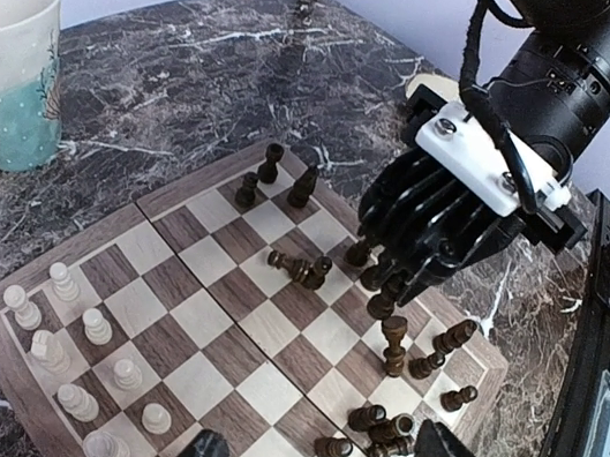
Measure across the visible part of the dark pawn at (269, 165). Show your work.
True size: about 3.3 cm
Endpoints: (264, 183), (276, 143)
Size in the image = sqrt((276 - 264)^2 + (183 - 143)^2) = 42 px
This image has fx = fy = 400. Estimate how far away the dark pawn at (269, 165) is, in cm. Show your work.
Depth = focal length * true size / size in the image = 400 * 3.3 / 42 = 31.4 cm
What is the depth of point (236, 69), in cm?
43.6
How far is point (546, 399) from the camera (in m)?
0.311
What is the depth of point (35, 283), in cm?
20.5
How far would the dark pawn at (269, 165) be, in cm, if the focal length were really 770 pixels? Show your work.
Depth = focal length * true size / size in the image = 770 * 3.3 / 42 = 60.5 cm
